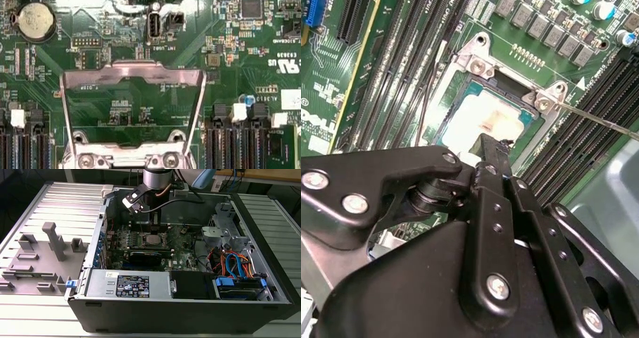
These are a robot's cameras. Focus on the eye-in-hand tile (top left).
Please work out how wide the coin battery @ (34, 21) is. Use inches. 0.8 inches
Tell me how far into the scene the coin battery @ (34, 21) sits, measured from the camera. Use inches. 7.5 inches
